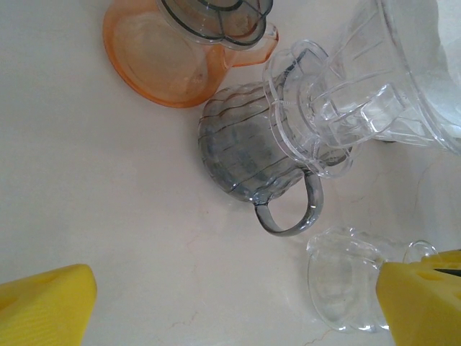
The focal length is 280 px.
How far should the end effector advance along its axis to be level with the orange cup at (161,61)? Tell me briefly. Approx. 0.189 meters.
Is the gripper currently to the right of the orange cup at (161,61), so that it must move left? Yes.
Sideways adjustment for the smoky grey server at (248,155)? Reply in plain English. 0.010 meters right to line up with the smoky grey server at (248,155).
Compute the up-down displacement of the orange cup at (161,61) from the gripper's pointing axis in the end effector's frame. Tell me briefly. You need 0.053 meters up.
